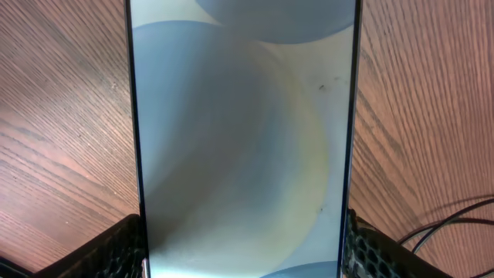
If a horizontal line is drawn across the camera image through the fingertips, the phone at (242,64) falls above it.
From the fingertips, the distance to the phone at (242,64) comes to 60mm.
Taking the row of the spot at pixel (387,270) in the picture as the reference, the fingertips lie above it.
